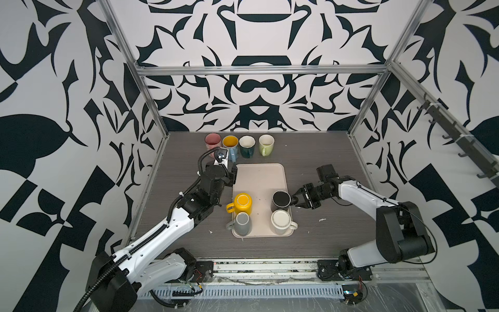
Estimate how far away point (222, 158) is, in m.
0.644
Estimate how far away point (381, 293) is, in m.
0.709
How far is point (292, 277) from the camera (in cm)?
74.3
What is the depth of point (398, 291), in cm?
71.2
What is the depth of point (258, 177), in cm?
101.9
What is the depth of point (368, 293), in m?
0.708
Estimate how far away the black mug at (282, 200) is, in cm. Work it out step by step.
Edges: (280, 209), (283, 190)
Real size ≈ 8.7 cm
Apparent size = sqrt((283 - 280)^2 + (209 - 190)^2) = 19 px
Focal length ≈ 200 px
Depth = focal length * real size / apparent size = 200 * 8.7 / 19 = 91.6 cm
